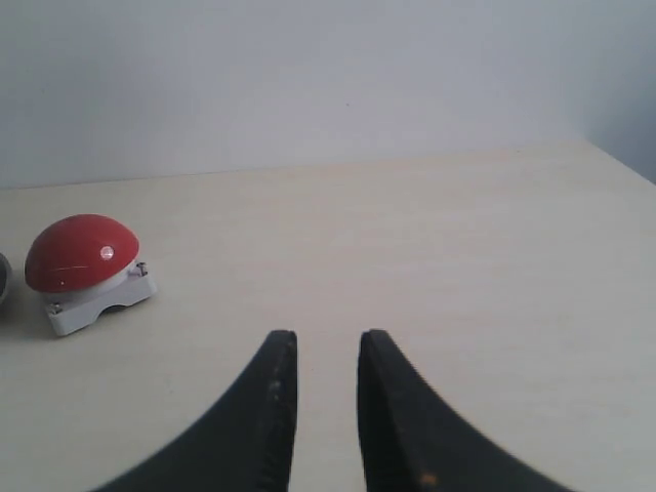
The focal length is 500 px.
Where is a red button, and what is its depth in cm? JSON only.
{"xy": [80, 252], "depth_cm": 41.2}
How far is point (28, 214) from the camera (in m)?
0.612
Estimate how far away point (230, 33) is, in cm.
60.4
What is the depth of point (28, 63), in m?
0.609
